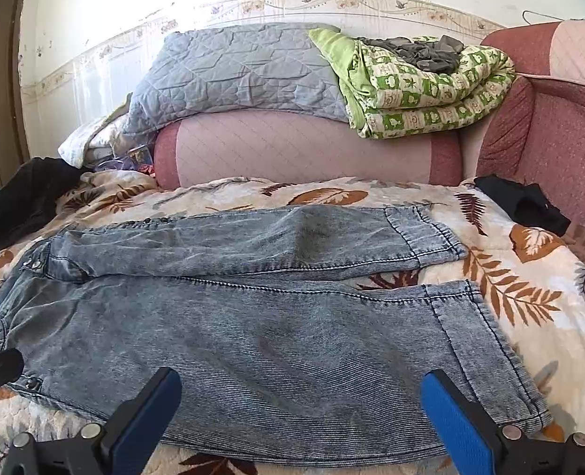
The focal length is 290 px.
Give me the range from the camera to the surface at (236, 138).
655 mm, roughly.
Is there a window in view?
no
Distance, the surface at (508, 414) to the green patterned blanket at pixel (425, 86)? Write 'n/a' for anything that's not in the picture.
Around 569 mm.
In this picture, how far from the camera is the small black cloth at pixel (524, 203)? Write 'n/a' for anything that's not in the picture.
Roughly 399 mm.
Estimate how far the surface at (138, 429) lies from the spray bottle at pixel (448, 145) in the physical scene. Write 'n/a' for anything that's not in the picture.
n/a
How far from the camera would you say the surface at (402, 211) is?
Estimated at 420 mm.
Do you have the grey quilted pillow in sight?
yes
